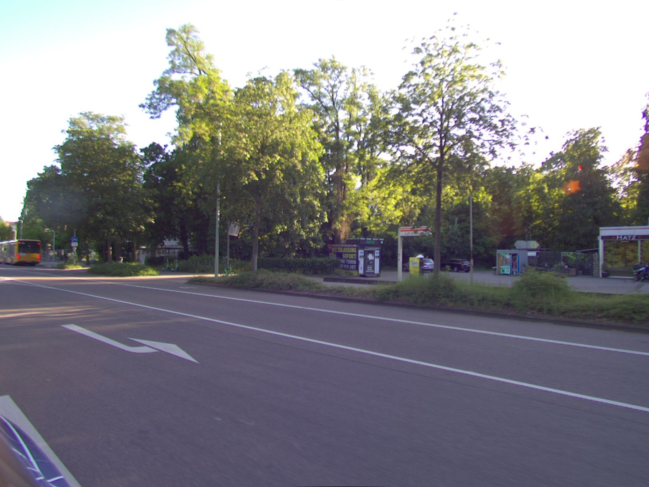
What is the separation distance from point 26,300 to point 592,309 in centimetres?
1674

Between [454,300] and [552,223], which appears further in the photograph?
[552,223]

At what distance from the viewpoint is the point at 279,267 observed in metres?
35.4

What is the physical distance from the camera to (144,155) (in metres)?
42.0

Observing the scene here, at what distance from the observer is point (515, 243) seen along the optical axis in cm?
5812

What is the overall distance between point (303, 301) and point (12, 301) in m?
9.14

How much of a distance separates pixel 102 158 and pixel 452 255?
125 feet

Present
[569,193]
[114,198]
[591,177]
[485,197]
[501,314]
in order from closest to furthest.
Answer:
[501,314] → [485,197] → [114,198] → [591,177] → [569,193]

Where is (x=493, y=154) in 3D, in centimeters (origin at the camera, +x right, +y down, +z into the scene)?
(634, -324, 1489)

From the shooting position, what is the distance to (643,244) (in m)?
30.8

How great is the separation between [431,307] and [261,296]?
732 cm

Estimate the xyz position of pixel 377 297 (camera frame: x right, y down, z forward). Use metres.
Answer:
(1.84, 1.81, 14.01)

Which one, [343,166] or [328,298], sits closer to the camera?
[328,298]

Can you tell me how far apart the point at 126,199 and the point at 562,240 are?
4653 centimetres

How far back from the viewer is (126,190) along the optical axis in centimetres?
3494

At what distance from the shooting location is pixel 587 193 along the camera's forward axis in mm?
44967

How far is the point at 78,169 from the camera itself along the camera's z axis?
31532 millimetres

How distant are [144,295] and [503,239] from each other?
2039 inches

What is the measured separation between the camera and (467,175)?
560 inches

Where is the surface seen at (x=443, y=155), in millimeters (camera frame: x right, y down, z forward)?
(4158, -2960, 13863)

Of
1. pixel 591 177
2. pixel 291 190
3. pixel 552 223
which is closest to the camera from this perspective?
pixel 291 190

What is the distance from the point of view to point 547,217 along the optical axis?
168ft

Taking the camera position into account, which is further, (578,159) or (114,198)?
(578,159)
